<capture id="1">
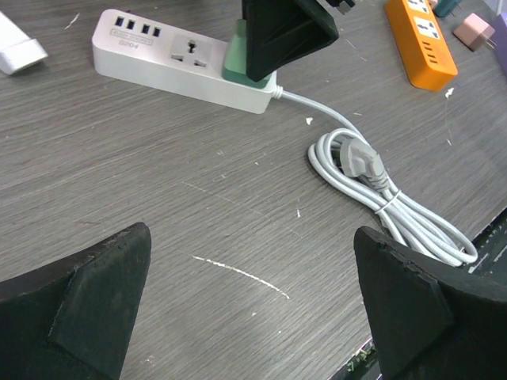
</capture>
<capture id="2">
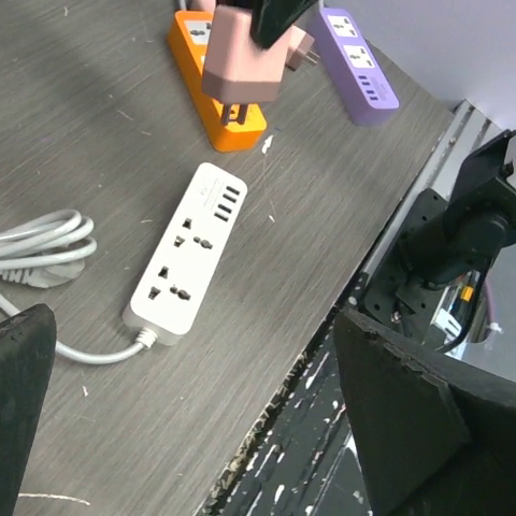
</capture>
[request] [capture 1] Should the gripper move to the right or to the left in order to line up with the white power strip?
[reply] left
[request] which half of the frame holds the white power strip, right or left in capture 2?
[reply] left
